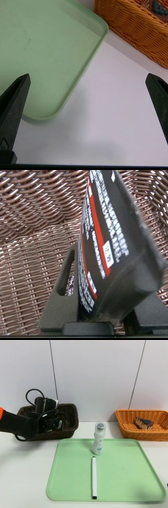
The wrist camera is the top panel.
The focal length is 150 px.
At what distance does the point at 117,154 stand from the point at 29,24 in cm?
26.0

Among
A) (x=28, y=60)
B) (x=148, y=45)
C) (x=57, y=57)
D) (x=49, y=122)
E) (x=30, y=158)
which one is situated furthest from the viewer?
(x=148, y=45)

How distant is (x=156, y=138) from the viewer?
0.868ft

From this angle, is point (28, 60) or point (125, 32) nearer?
point (28, 60)

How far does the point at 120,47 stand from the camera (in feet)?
1.114

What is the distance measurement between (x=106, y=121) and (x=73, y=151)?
70 mm

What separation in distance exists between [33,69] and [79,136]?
12.1cm

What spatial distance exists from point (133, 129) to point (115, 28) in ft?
0.727

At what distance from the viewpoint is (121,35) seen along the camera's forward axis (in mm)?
354

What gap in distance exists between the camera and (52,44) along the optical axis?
0.268 meters

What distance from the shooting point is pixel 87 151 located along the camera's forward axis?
209 millimetres

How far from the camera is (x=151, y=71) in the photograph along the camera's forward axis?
34.4 cm

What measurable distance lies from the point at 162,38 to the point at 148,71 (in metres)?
0.073

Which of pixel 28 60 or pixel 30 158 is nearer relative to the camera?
pixel 30 158

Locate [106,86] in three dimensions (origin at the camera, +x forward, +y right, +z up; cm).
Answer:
(27.5, 4.0, -0.4)

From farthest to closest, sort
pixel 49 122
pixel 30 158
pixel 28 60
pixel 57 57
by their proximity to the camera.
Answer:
pixel 57 57 > pixel 28 60 > pixel 49 122 > pixel 30 158

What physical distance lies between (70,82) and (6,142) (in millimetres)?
177

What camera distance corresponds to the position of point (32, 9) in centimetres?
28.8

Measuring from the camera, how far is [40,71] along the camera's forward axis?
0.234 meters

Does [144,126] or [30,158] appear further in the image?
[144,126]

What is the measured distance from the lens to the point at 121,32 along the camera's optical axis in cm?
34.8

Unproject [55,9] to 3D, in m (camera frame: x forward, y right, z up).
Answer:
(0.312, -0.060, 0.156)

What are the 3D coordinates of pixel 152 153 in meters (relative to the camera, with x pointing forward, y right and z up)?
(0.248, 0.110, -0.112)
